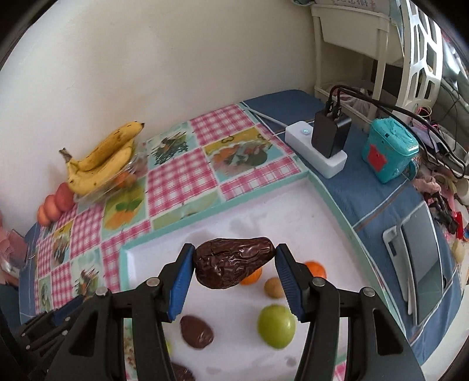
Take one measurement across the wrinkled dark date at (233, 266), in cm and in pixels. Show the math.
Actual span ≈ 3.1 cm
Endpoints: (233, 238), (234, 285)
Span in the image = sqrt((234 - 233)^2 + (285 - 238)^2) = 47 px
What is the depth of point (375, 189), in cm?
22.7
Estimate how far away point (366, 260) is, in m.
0.154
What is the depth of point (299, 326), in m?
0.158
